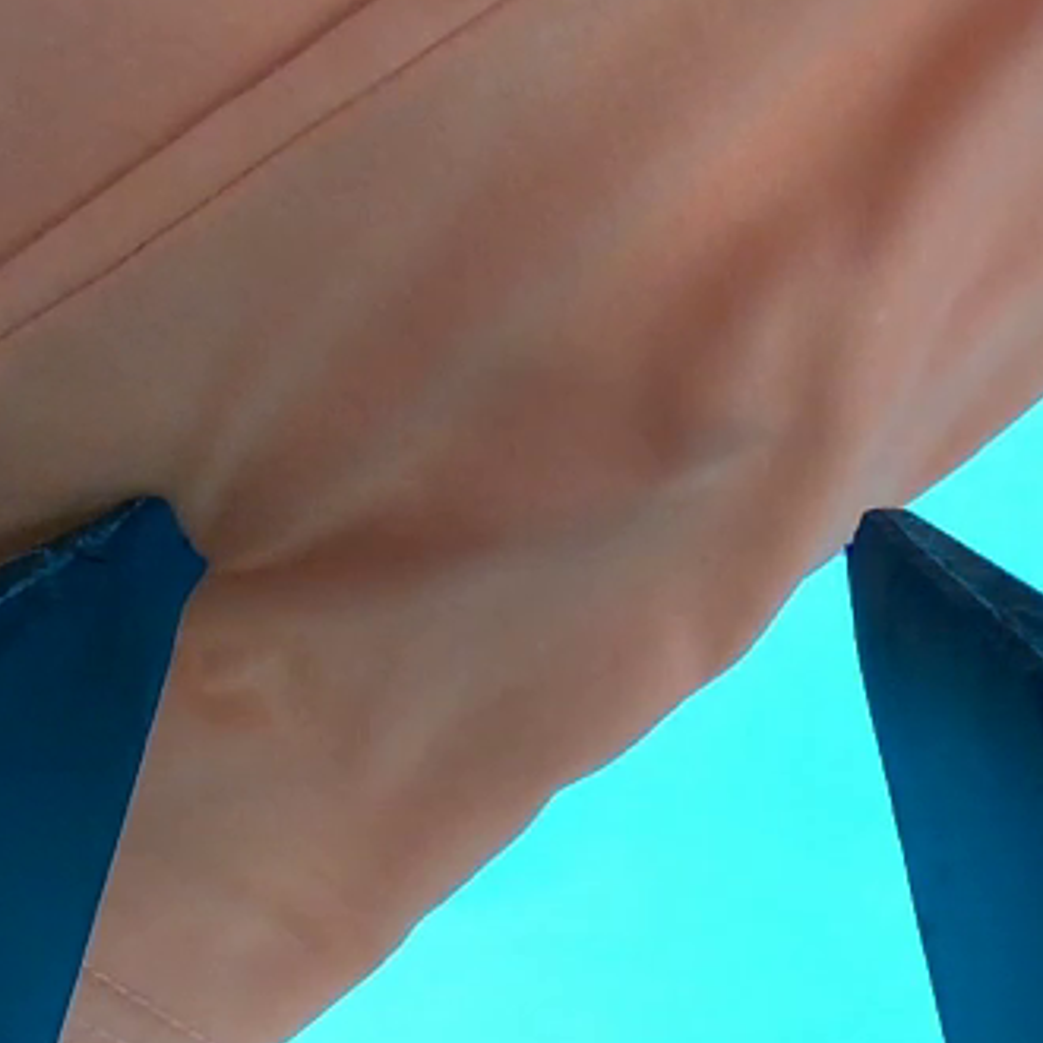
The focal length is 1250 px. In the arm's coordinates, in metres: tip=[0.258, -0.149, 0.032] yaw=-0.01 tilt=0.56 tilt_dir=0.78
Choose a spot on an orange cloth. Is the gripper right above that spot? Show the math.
Orange cloth: pixel (507, 112)
Where the gripper would land: (489, 506)
Gap right in the picture ~ 0.004 m
Gap up in the picture ~ 0.049 m
Picture right, in the arm's axes = (cos(yaw), sin(yaw)) = (cos(-0.01), sin(-0.01)) = (1.000, -0.010)
Picture up, in the arm's axes = (-sin(yaw), cos(yaw)) = (0.010, 1.000)
Move = gap right * picture right + gap up * picture up = 0.004 * (1.000, -0.010) + 0.049 * (0.010, 1.000) = (0.004, 0.049) m
Goal = tip + move = (0.258, -0.149) + (0.004, 0.049) = (0.262, -0.100) m
Length of the move = sqrt(0.004**2 + 0.049**2) = 0.049 m
Lined up (within 0.02 m)? 0.049 >= 0.02, so no
